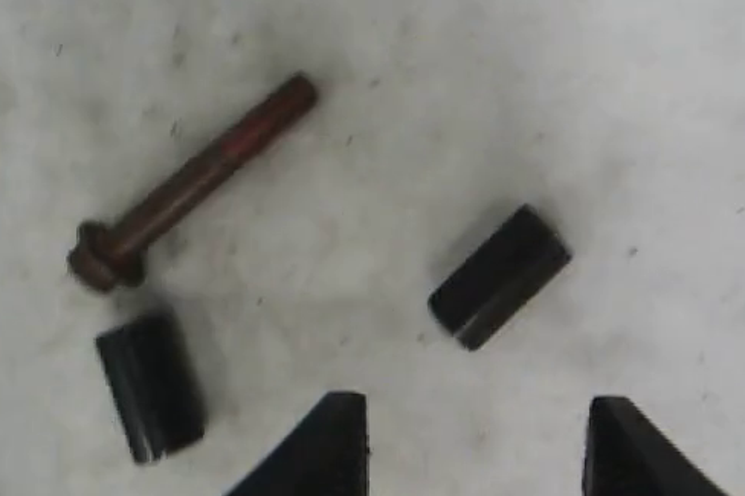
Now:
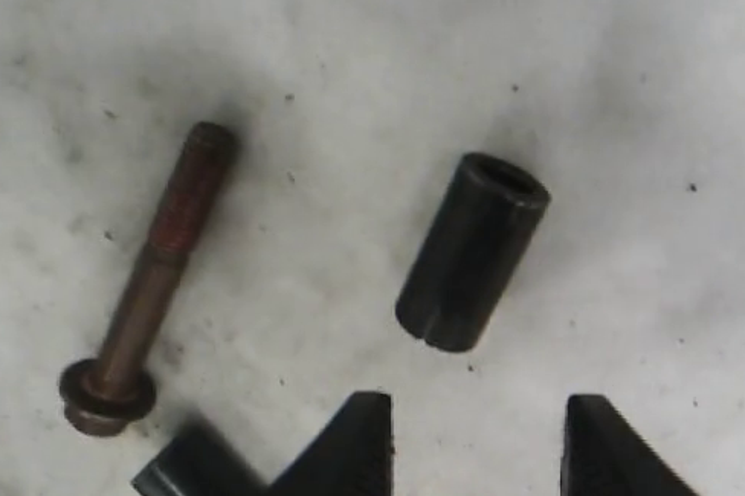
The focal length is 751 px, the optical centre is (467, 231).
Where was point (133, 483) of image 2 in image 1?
[98, 336]
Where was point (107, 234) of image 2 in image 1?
[173, 128]
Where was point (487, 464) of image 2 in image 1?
[403, 429]
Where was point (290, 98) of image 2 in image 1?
[376, 83]
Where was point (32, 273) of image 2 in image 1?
[86, 137]
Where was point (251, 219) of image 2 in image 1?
[300, 161]
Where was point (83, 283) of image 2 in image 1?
[128, 160]
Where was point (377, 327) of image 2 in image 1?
[363, 283]
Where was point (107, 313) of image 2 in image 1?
[136, 193]
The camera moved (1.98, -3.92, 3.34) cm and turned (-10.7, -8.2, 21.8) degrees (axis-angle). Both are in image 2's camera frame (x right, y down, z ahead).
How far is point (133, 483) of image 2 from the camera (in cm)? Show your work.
In image 1: (98, 336)
Lens distortion: small
With the camera's turn undone = (98, 336) rotated by (10.7, 8.2, -21.8) degrees = (262, 297)
Shift in y = 297 - 483 = -186 px
Pixels from centre = 297 - 231 = 66 px
Depth = (focal length * move down - pixels from centre * move ahead) / shift = (751 * (-3.92) - 66 * 3.34) / (-186) = (-2943.92 - 220.44) / (-186) = -3164.36 / (-186) = 17.0 cm
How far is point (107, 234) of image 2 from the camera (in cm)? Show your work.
In image 1: (173, 128)
Lens distortion: small
With the camera's turn undone = (173, 128) rotated by (10.7, 8.2, -21.8) degrees = (240, 88)
Shift in y = 88 - 234 = -146 px
Pixels from centre = 88 - 231 = -143 px
Depth = (focal length * move down - pixels from centre * move ahead) / shift = (751 * (-3.92) - (-143) * 3.34) / (-146) = (-2943.92 - (-477.62)) / (-146) = -2466.3 / (-146) = 16.9 cm
